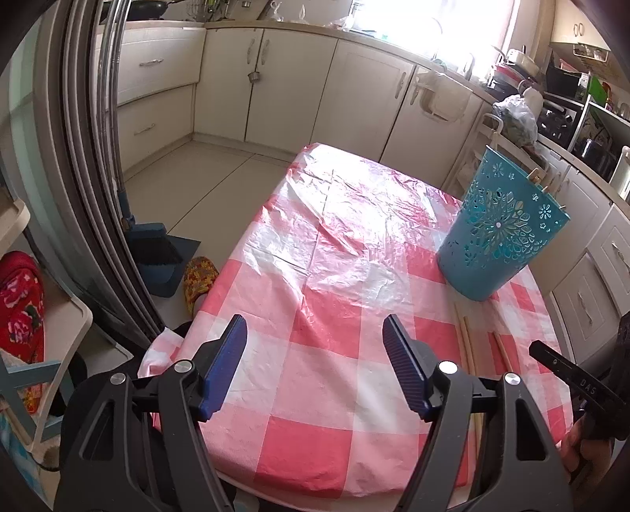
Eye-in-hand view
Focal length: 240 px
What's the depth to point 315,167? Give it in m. 0.370 metres
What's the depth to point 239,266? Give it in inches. 8.0 inches
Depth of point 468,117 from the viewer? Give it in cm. 84.9 centimetres
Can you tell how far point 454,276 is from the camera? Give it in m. 0.256 metres
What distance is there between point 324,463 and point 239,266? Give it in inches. 6.6 inches
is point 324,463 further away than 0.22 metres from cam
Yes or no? No
